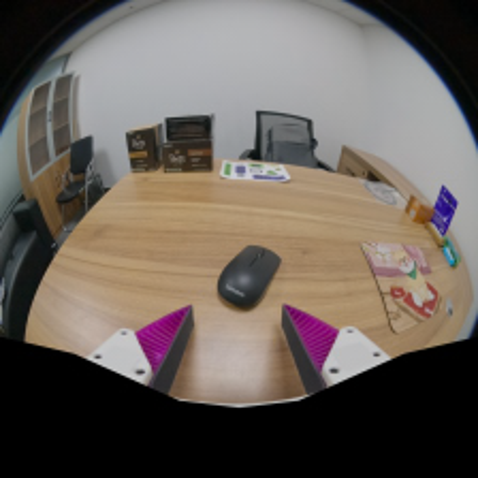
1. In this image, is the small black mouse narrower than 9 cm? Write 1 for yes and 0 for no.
1
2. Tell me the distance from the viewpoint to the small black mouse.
The estimated depth of the small black mouse from the camera is 22.5 cm.
